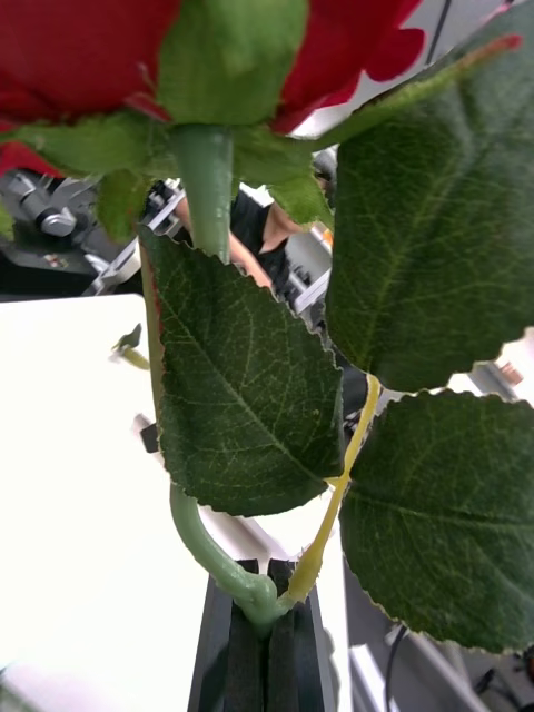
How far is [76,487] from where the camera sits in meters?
0.47

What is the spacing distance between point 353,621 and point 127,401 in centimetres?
226.6

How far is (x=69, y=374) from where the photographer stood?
24.15 inches

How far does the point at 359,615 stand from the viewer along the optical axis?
2.45 m

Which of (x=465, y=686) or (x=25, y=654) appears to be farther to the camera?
(x=465, y=686)

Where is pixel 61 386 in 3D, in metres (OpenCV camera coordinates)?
(-0.271, 0.040, 0.580)

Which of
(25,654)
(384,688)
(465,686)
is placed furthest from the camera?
(465,686)

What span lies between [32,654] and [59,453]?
0.691 feet

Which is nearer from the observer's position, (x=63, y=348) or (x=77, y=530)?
(x=77, y=530)

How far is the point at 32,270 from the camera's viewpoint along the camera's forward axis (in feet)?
6.66

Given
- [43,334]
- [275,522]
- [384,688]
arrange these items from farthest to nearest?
[384,688] > [275,522] > [43,334]

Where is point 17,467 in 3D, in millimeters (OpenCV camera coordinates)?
(-248, 112, 433)

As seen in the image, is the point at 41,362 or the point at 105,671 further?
the point at 41,362

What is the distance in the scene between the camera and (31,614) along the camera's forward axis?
345mm

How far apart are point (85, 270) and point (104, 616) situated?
2329 mm

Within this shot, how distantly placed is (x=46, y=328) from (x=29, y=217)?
186.8 centimetres

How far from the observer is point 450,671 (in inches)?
95.71

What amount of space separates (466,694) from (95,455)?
9.447ft

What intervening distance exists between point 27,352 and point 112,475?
20.2cm

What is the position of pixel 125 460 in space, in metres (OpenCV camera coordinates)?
(-0.185, 0.138, 0.578)

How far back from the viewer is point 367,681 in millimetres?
1915

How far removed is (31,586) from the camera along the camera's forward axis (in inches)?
14.21

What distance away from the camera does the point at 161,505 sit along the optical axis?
1.866 ft
